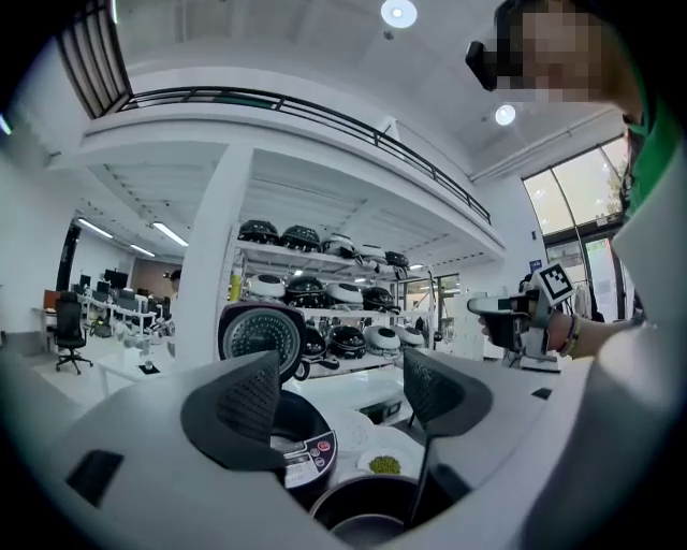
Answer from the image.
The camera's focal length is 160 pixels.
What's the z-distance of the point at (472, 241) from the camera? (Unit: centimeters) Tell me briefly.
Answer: The point at (472, 241) lies at roughly 250.2 cm from the camera.
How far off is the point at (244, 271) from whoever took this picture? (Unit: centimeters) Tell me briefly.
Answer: The distance from the camera to the point at (244, 271) is 150.2 cm.
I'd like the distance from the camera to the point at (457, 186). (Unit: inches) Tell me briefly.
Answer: The z-distance from the camera to the point at (457, 186) is 110.1 in.
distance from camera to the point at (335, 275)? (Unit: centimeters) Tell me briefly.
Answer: In this image, the depth of the point at (335, 275) is roughly 197.2 cm.
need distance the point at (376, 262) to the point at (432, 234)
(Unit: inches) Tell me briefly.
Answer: From the point at (376, 262) to the point at (432, 234) it is 91.9 in.
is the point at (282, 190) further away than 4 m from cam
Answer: no
